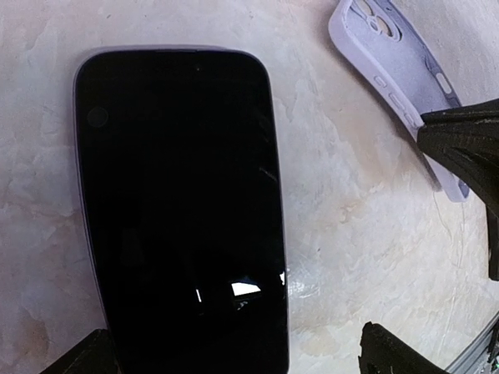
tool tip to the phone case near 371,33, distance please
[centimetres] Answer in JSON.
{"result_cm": 17.3}
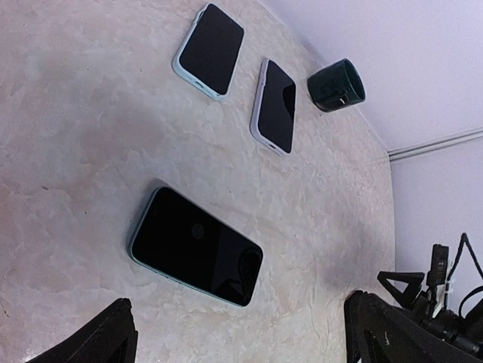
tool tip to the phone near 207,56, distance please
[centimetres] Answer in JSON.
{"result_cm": 28.0}
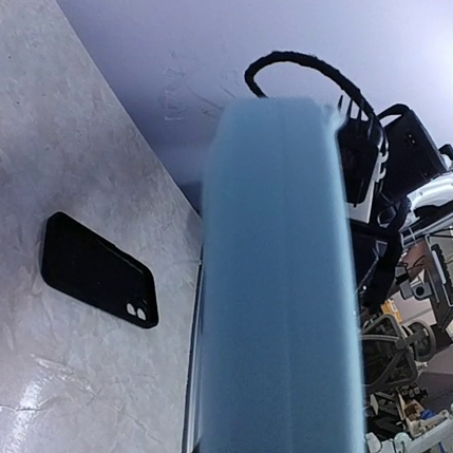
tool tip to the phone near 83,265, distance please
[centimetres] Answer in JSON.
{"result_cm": 28.0}
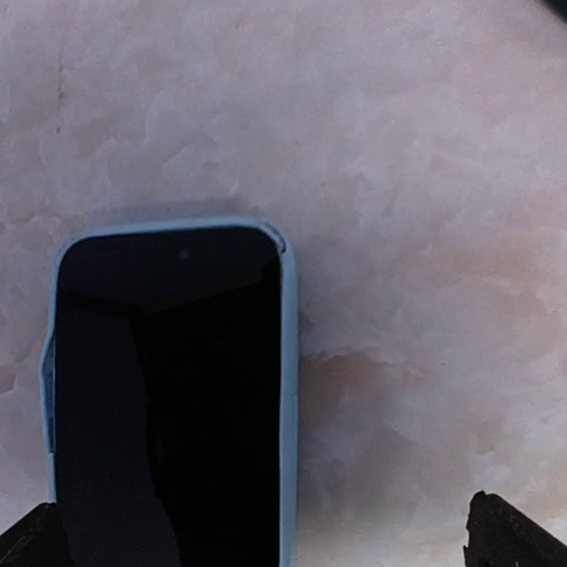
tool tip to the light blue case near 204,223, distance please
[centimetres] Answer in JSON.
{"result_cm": 8.3}
